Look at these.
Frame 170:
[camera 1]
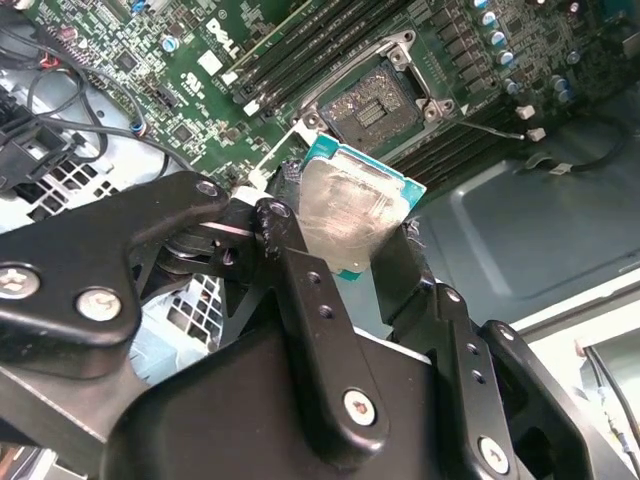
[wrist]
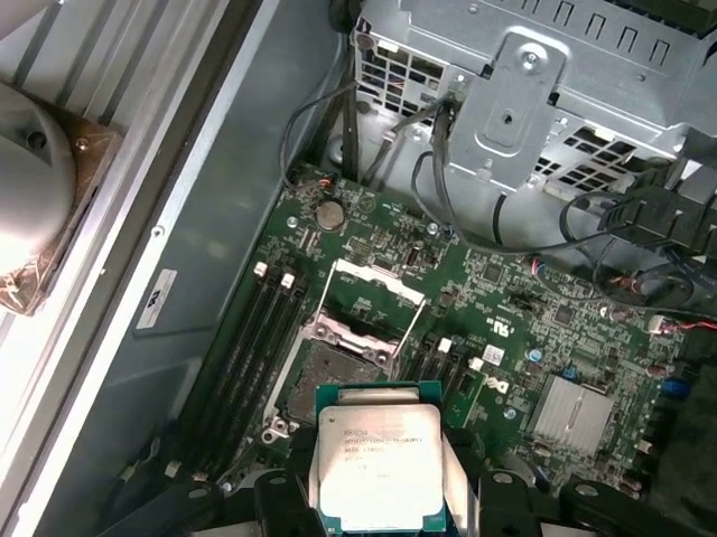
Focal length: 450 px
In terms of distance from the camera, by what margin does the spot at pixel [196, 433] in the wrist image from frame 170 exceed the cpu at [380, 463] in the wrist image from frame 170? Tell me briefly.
About 15.8 centimetres further away.

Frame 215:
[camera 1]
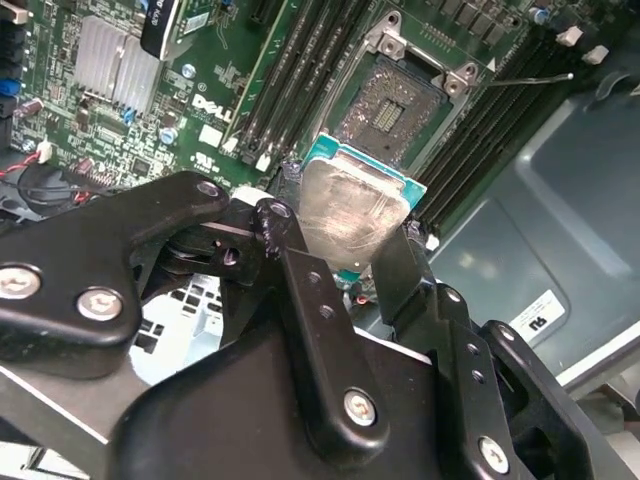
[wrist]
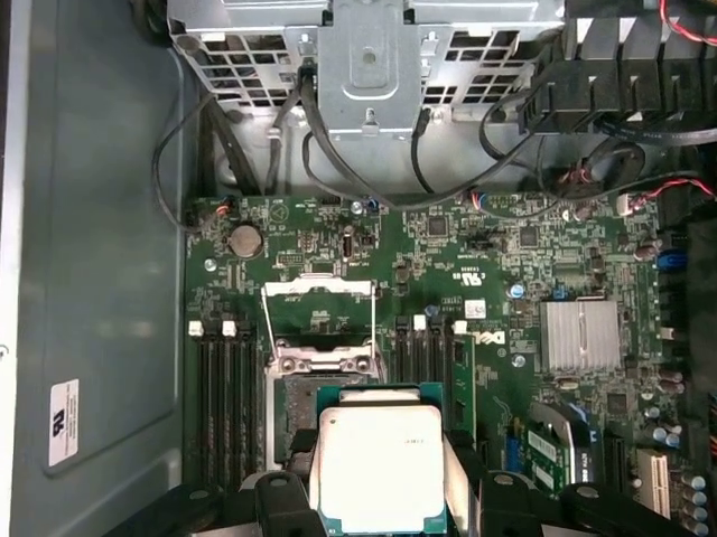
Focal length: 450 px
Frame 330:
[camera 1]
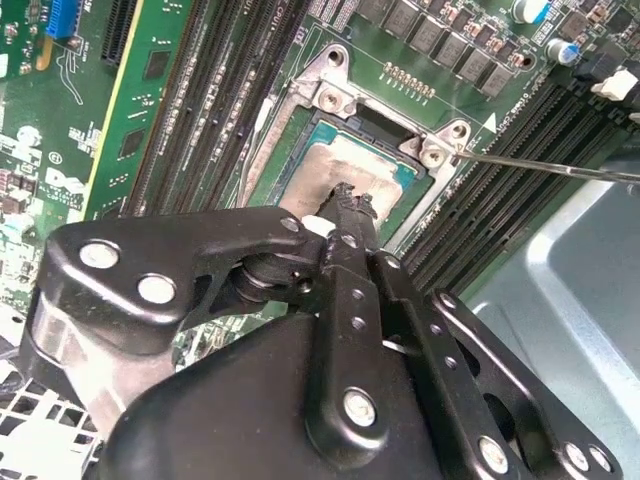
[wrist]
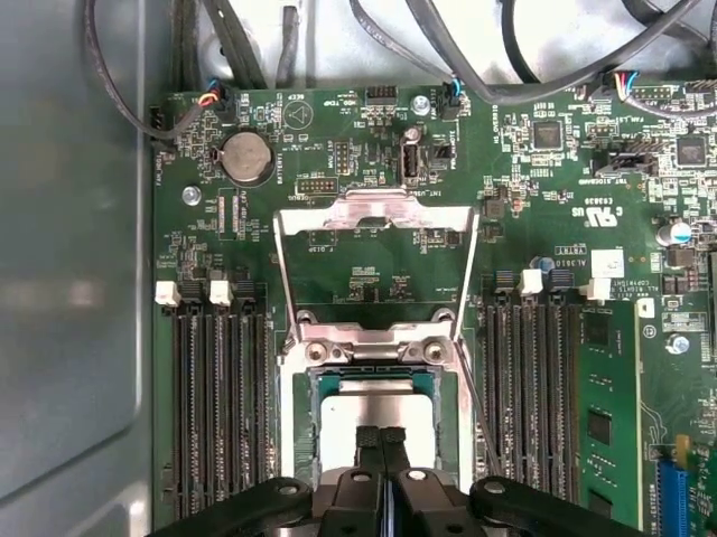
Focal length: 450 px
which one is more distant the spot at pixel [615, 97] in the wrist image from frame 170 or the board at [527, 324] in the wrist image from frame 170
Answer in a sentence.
The board at [527, 324] in the wrist image from frame 170, it's more distant.

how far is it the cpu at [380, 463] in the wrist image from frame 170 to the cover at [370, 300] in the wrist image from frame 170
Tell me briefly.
Around 17.0 centimetres, point to point.

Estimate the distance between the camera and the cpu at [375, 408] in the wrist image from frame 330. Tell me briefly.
Maybe 16.8 centimetres.

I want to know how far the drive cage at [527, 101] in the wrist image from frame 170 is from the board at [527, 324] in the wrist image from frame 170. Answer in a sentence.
My estimate is 15.2 centimetres.

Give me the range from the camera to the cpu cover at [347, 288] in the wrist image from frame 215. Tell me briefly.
About 28.1 centimetres.

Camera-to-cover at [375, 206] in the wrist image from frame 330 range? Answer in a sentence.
I'd estimate 16.4 centimetres.

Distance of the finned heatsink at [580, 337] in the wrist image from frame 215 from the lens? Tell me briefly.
26.9 centimetres from the camera.

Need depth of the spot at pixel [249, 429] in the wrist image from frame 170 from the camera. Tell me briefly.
Somewhere near 31.1 centimetres.

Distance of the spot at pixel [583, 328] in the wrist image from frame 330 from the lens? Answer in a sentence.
Its depth is about 16.6 centimetres.

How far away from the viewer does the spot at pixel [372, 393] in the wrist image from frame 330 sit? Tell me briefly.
Estimated at 17.0 centimetres.

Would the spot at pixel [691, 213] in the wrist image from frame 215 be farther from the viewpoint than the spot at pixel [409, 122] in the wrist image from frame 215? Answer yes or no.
Yes

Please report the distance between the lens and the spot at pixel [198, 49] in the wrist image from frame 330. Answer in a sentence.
I'd say 20.1 centimetres.

